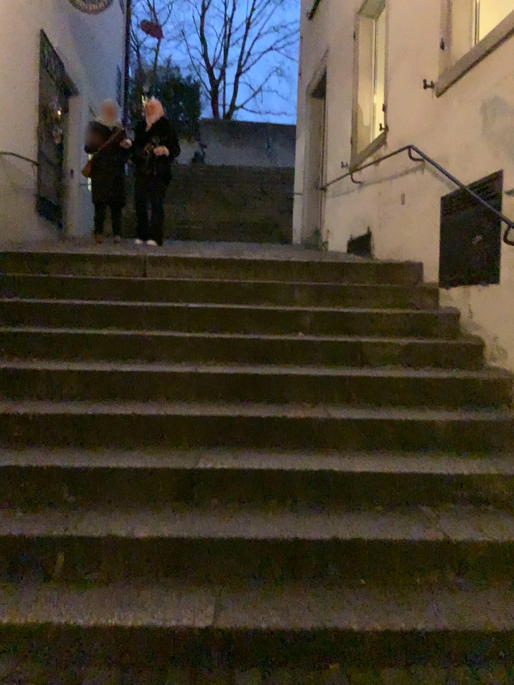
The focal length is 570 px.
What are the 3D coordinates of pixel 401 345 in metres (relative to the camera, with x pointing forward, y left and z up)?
(3.44, -0.88, -0.06)

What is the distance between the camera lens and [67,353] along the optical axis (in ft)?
10.7

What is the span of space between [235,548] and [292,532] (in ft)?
0.73

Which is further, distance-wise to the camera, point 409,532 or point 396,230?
point 396,230

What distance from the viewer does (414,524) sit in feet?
7.41

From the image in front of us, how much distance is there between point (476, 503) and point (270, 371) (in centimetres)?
125

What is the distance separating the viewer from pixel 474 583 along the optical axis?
6.79ft

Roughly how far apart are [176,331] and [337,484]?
143 centimetres

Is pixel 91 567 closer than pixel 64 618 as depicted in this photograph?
No

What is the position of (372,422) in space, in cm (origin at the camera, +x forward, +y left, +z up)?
(280, -57, -43)

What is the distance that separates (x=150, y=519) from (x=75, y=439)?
66 centimetres

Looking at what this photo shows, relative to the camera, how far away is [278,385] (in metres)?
3.07

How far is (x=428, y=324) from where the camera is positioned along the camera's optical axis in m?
3.62

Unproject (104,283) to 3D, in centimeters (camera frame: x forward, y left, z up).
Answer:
(389, 103, 35)

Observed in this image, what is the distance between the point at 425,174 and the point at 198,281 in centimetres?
181

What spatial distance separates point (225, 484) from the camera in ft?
8.02

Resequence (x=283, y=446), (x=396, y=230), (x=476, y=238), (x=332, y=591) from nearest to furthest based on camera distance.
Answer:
(x=332, y=591)
(x=283, y=446)
(x=476, y=238)
(x=396, y=230)

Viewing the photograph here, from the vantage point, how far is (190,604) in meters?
1.93

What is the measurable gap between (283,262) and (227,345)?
3.65 feet

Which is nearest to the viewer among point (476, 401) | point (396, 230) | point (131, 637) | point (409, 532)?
point (131, 637)

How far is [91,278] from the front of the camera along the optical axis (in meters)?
3.95

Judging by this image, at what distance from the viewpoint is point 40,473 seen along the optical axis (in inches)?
97.2

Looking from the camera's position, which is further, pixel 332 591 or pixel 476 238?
pixel 476 238
